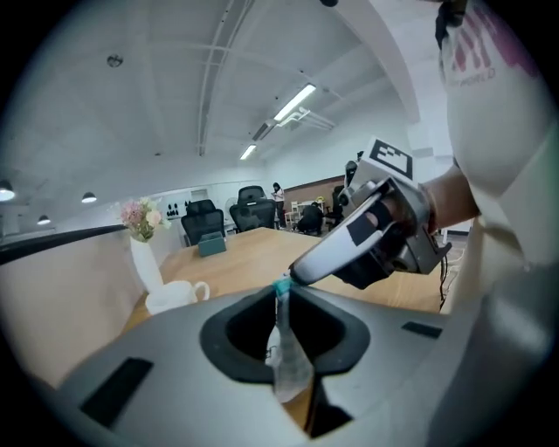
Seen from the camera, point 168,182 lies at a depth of 388.0 centimeters.
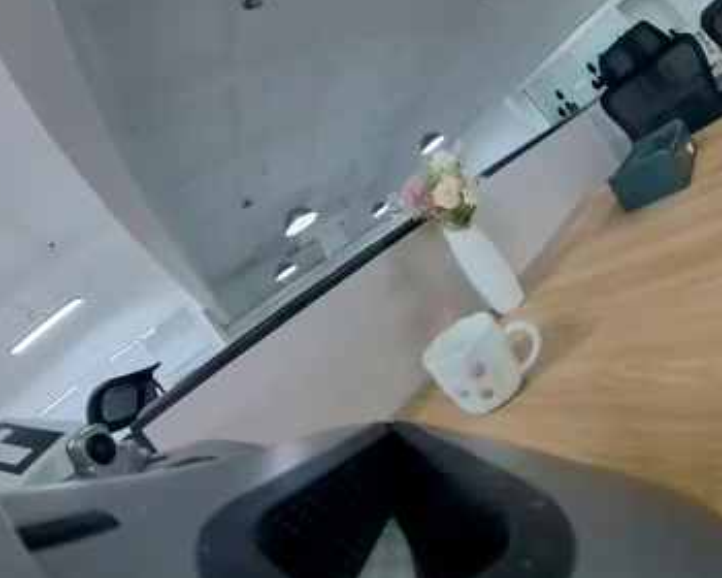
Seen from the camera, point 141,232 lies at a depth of 193.1 centimeters.
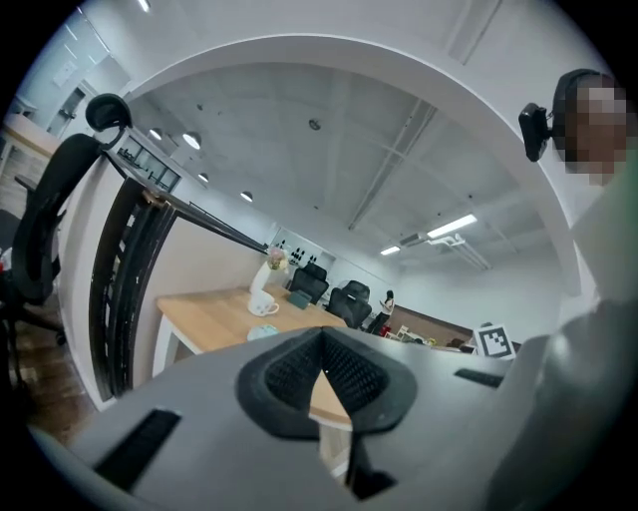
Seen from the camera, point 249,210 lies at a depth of 530.1 centimeters.
